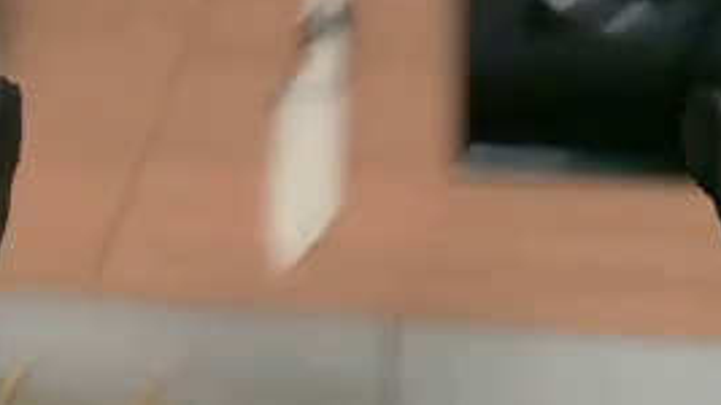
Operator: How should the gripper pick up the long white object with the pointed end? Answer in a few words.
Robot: Grip it gently across its narrow width.
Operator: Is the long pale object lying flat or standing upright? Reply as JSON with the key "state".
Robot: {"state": "lying flat"}
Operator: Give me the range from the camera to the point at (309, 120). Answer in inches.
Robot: 20.1 inches
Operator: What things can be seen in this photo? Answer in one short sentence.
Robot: A long white object with a pointed end and a black object lie on a reddish-brown surface with a pale grey area along its edge.
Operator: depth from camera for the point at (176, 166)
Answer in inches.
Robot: 19.8 inches
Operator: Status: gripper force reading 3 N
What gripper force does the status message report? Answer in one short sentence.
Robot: The reported gripper force is 3 N.
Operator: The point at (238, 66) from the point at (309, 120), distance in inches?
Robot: 3.1 inches
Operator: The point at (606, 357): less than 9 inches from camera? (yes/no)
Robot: No
